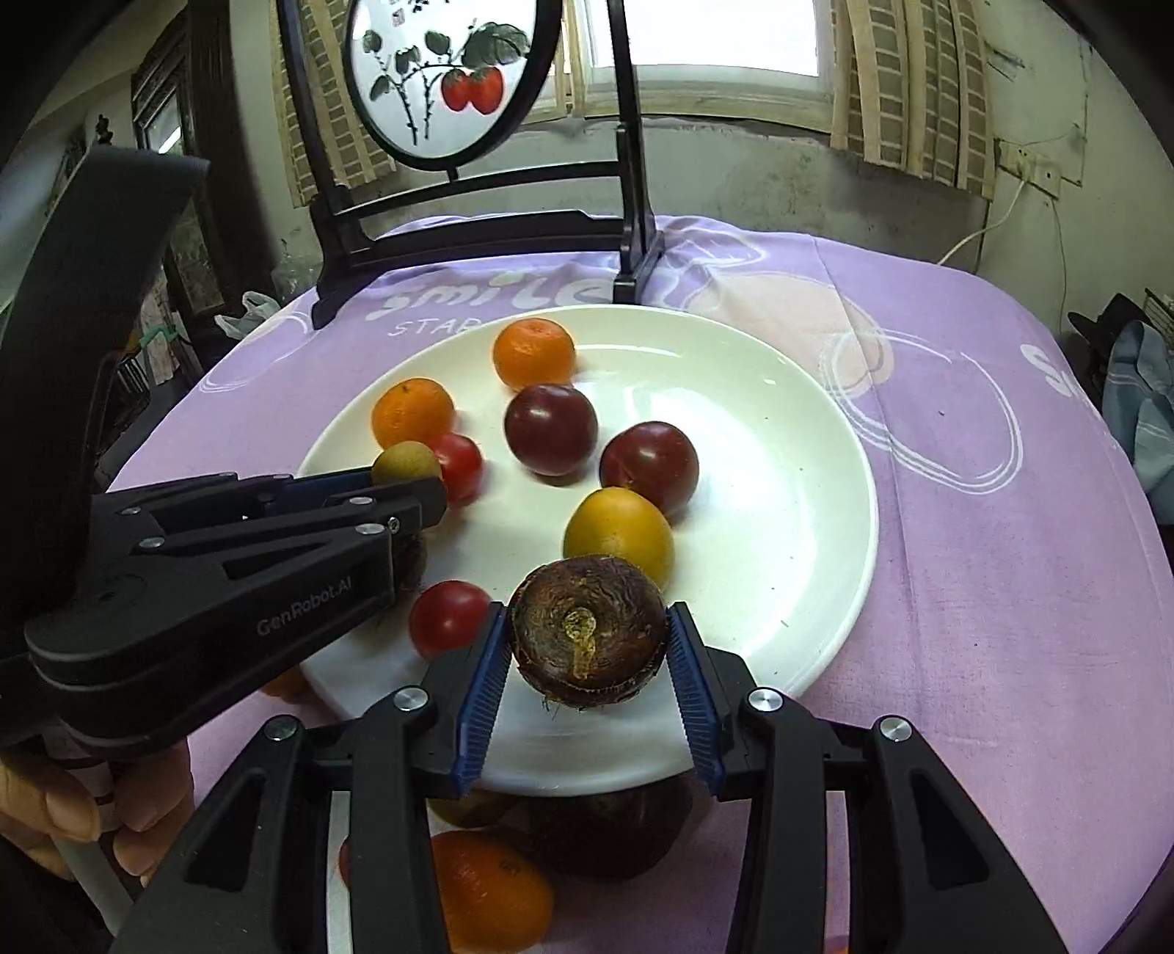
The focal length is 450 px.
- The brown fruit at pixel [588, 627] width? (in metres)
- Just about 0.039m.
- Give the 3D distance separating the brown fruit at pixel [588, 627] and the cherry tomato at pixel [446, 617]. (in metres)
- Just about 0.054m.
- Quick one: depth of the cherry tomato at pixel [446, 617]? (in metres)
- I'd say 0.135m.
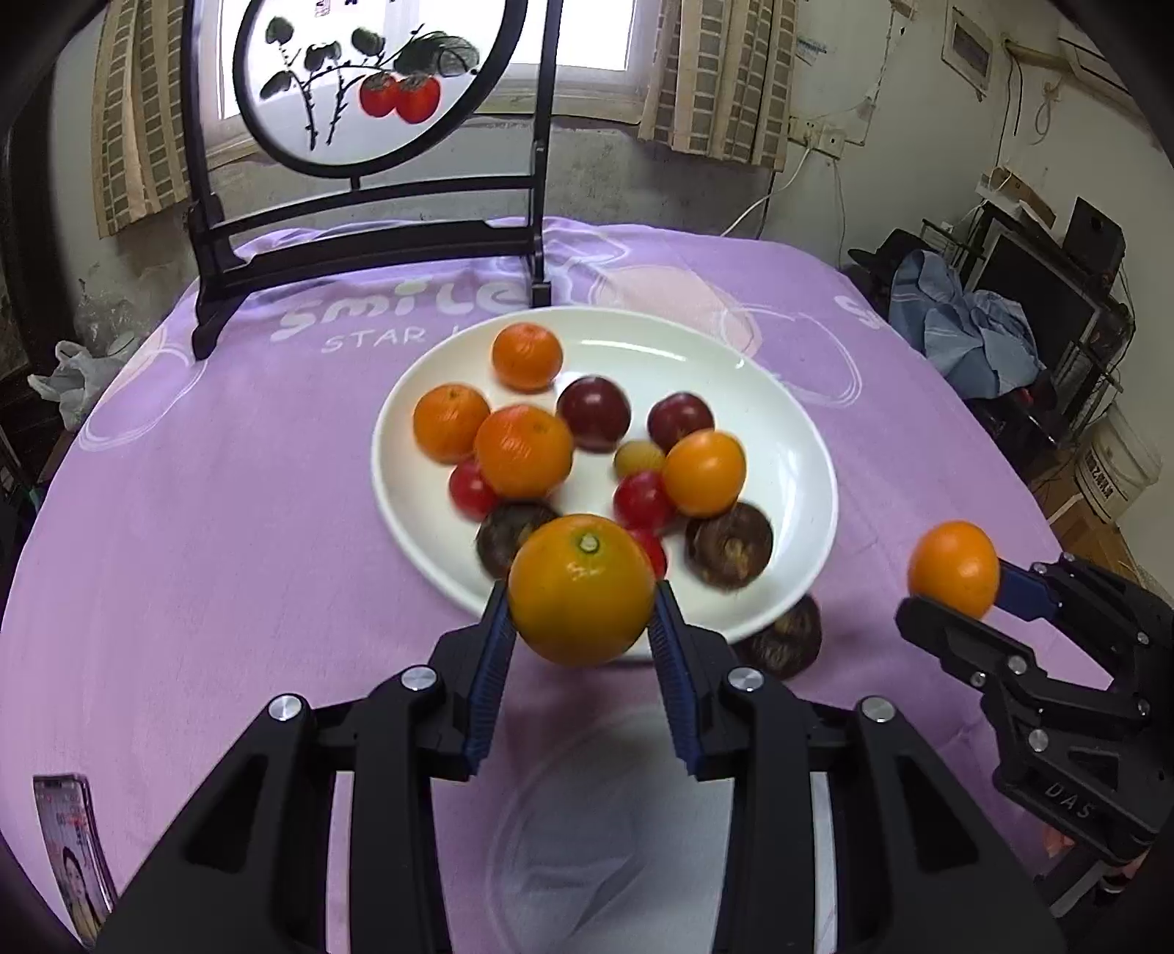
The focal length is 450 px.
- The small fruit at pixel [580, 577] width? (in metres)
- Just about 0.035m.
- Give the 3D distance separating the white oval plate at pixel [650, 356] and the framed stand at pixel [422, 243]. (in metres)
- Just about 0.250m.
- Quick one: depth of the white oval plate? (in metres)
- I'd say 0.318m.
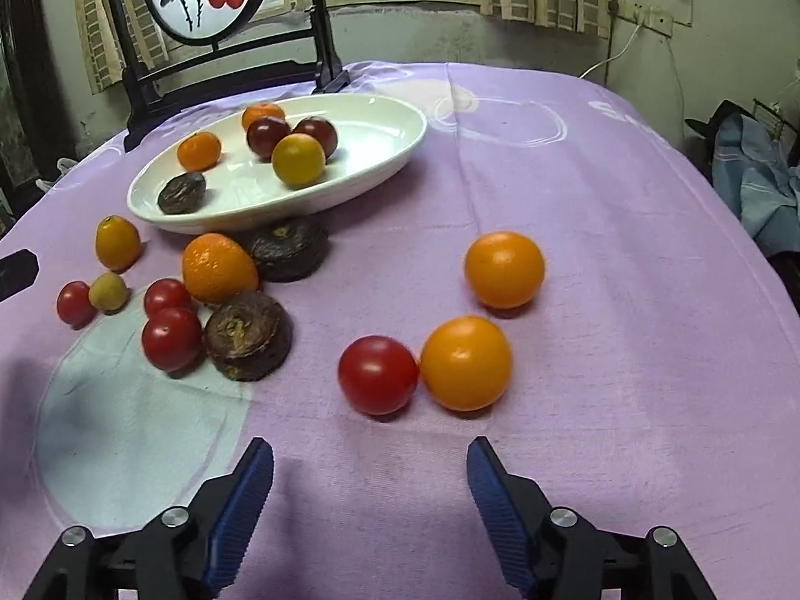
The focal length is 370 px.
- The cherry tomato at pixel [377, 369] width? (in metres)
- Just about 0.029m.
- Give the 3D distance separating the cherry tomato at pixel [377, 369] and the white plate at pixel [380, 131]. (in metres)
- Just about 0.267m.
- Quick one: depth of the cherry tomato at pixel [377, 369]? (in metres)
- I'd say 0.134m.
